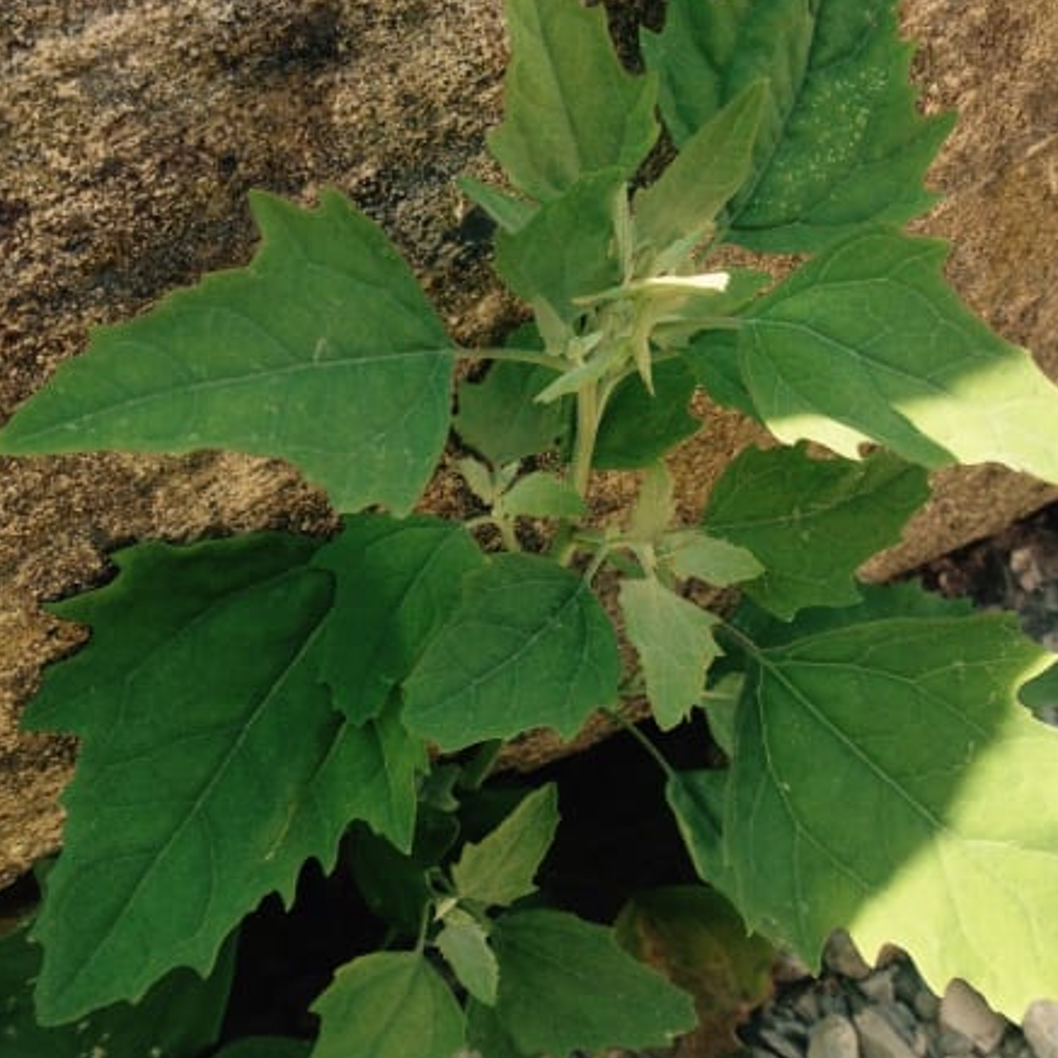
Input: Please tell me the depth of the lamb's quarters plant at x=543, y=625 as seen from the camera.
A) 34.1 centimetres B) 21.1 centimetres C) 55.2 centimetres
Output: C
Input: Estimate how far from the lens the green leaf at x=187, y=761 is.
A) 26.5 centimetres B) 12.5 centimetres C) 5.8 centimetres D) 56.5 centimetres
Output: D
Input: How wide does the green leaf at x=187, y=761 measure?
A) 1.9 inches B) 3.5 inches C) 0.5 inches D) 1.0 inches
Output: B
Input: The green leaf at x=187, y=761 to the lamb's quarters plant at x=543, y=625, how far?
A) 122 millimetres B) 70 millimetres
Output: B
